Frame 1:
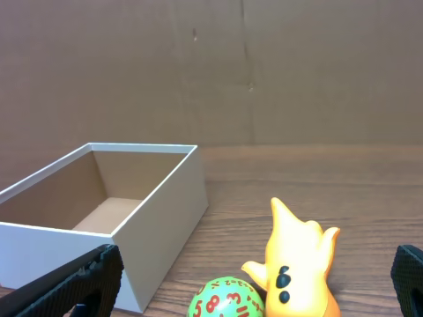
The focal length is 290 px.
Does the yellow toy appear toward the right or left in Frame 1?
right
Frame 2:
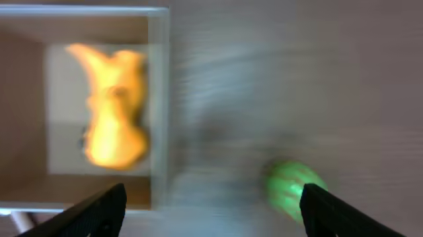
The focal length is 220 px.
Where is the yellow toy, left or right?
left
